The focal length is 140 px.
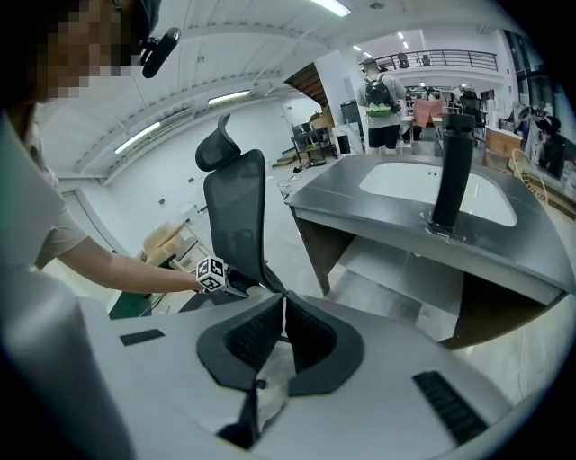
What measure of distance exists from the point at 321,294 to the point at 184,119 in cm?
491.9

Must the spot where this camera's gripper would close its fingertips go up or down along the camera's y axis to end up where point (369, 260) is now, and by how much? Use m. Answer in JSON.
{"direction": "down", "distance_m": 0.135}

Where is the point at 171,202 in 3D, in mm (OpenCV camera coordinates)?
(-3675, -834, 3513)

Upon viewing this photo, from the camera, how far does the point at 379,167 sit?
42.5 cm

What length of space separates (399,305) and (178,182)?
5333 millimetres

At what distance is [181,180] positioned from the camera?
350.1 centimetres

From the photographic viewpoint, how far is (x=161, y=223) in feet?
11.36

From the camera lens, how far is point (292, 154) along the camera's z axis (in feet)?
15.71

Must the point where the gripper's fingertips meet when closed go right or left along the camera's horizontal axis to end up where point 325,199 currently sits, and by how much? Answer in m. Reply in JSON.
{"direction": "right", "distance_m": 0.111}

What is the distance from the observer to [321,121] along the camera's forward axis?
2973 mm

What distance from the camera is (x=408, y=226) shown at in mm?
196

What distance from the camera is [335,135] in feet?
8.75

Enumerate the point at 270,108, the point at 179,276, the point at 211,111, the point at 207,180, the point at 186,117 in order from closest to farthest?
the point at 179,276, the point at 207,180, the point at 186,117, the point at 211,111, the point at 270,108

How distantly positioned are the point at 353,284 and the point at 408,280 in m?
0.37

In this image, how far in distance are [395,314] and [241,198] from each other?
1031 millimetres

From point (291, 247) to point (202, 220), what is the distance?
10.524 feet

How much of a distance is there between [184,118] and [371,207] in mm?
4717

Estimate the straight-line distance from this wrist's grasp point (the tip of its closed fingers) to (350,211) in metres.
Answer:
0.25

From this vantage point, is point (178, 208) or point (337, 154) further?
point (178, 208)

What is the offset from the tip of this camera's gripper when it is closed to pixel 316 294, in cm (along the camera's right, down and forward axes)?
(21.2, 41.4, 79.9)

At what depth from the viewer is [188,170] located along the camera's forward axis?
3527 millimetres

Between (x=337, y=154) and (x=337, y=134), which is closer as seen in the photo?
(x=337, y=134)

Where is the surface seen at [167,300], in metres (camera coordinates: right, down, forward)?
(-1.660, 0.998, 1.395)

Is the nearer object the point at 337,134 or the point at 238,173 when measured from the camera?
the point at 238,173

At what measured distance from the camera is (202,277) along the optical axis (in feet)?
1.16

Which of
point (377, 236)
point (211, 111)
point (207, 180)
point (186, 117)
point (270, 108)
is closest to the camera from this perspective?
point (377, 236)

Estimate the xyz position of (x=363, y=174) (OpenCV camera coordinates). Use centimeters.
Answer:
(25.4, -18.2, 40.6)
